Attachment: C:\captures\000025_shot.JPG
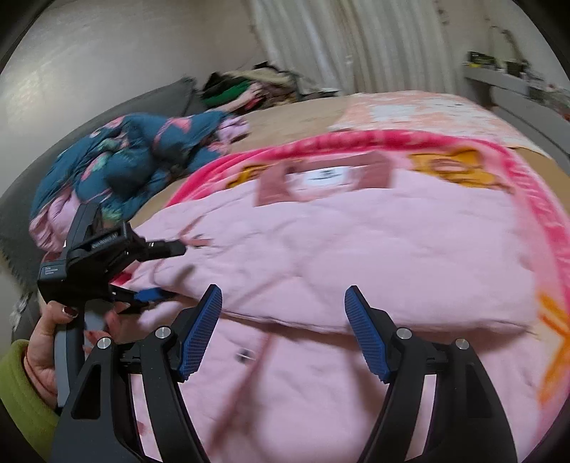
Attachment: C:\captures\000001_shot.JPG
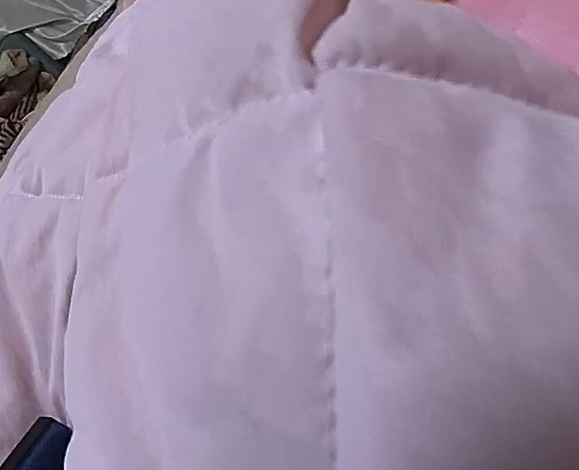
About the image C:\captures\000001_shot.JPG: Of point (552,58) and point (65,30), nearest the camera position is point (552,58).
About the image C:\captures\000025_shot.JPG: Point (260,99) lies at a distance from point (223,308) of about 2.06 meters.
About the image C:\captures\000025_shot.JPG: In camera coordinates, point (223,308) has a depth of 0.20 meters.
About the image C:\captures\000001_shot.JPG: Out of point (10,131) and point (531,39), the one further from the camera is point (10,131).
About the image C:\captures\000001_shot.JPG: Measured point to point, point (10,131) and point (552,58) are 2.08 meters apart.
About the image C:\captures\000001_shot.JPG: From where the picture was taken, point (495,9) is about 0.18 meters away.
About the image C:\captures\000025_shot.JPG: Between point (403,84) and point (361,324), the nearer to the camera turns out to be point (361,324).
